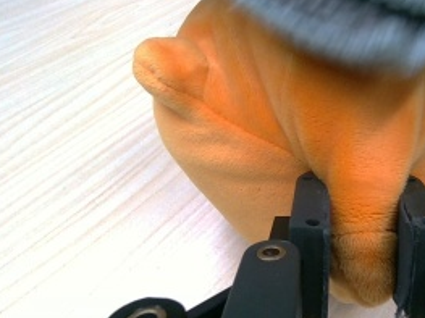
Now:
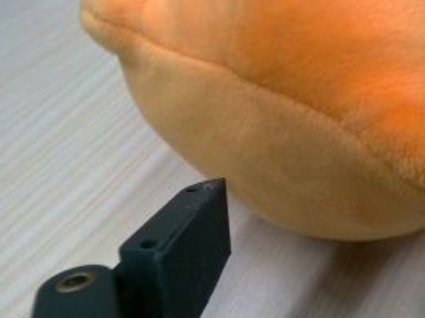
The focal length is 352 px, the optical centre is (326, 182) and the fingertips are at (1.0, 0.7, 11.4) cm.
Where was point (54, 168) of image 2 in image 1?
[60, 164]
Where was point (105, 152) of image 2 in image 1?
[109, 156]
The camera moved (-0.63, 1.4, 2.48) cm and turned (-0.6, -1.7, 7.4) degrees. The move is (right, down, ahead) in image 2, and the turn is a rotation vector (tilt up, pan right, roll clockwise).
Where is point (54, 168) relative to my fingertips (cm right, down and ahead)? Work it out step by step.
Same point in image 1: (60, 164)
Lens distortion: small
Without the rotation = (60, 164) rotated by (0.6, 1.7, -7.4) degrees = (76, 194)
Disparity in y = 194 − 168 = 26 px
Pixels from centre = 194 − 182 = 12 px
Depth = (focal length × move down − pixels from centre × move ahead) / disparity = (352 × 1.4 − 12 × 2.48) / 26 = (492.8 − 29.76) / 26 = 463.04 / 26 = 17.8 cm
Right of the camera = (x − centre x) × depth / focal length = (54 − 326) × 17.8 / 352 = -13.8 cm
Down from the camera = (y − centre y) × depth / focal length = (168 − 182) × 17.8 / 352 = -0.7 cm
Offset = (right, down, depth) − fingertips = (-13.8, -0.7, 17.8) − (1.0, 0.7, 11.4) = (-14.8, -1.4, 6.4) cm
Between the fingers? no
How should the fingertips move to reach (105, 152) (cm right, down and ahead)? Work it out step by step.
Same point in image 1: (109, 156)
Lens distortion: small
Without the rotation = (109, 156) rotated by (0.6, 1.7, -7.4) degrees = (121, 180)
Disparity in y = 180 − 152 = 28 px
Pixels from centre = 180 − 182 = -2 px
Depth = (focal length × move down − pixels from centre × move ahead) / disparity = (352 × 1.4 − (-2) × 2.48) / 28 = (492.8 − (-4.96)) / 28 = 497.76 / 28 = 17.8 cm
Right of the camera = (x − centre x) × depth / focal length = (105 − 326) × 17.8 / 352 = -11.2 cm
Down from the camera = (y − centre y) × depth / focal length = (152 − 182) × 17.8 / 352 = -1.5 cm
Offset = (right, down, depth) − fingertips = (-11.2, -1.5, 17.8) − (1.0, 0.7, 11.4) = (-12.2, -2.2, 6.4) cm
Between the fingers? no
